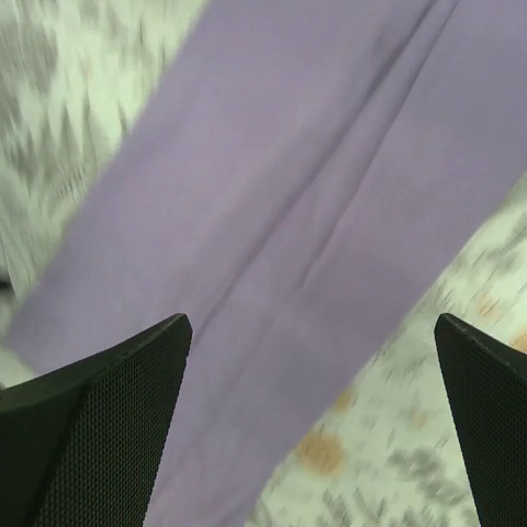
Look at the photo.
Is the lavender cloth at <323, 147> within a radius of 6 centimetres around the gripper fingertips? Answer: no
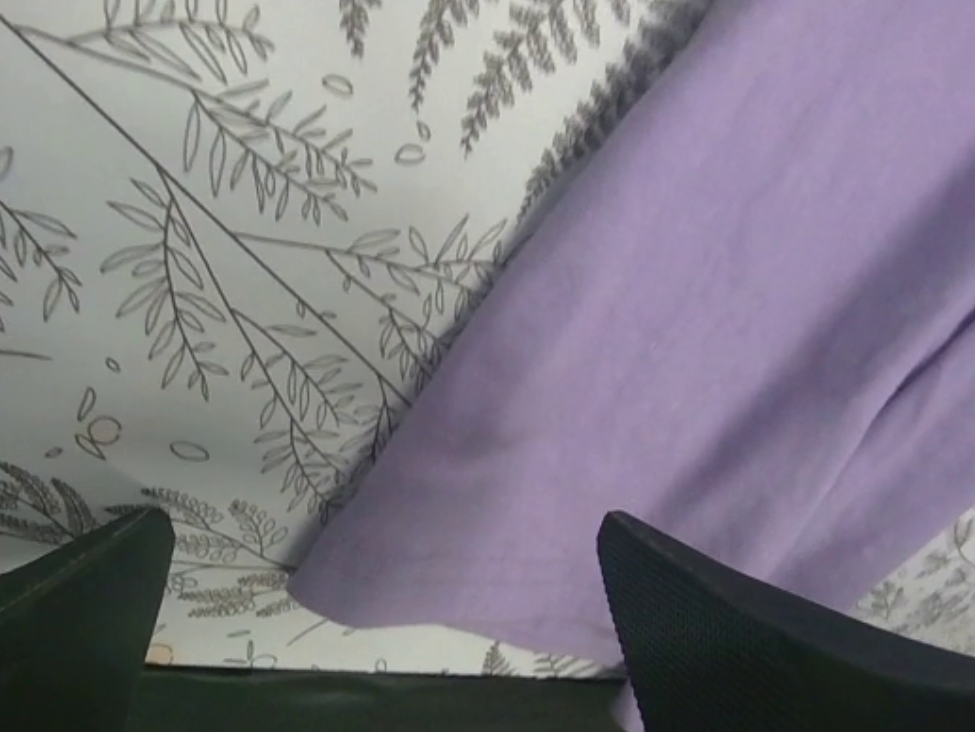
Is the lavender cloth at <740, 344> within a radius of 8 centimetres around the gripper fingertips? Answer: no
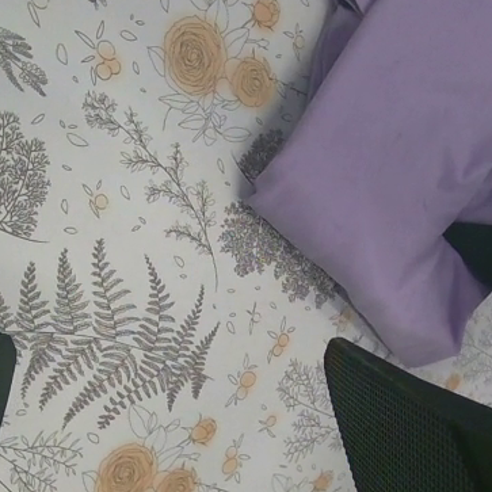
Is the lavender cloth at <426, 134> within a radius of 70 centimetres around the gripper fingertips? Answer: yes
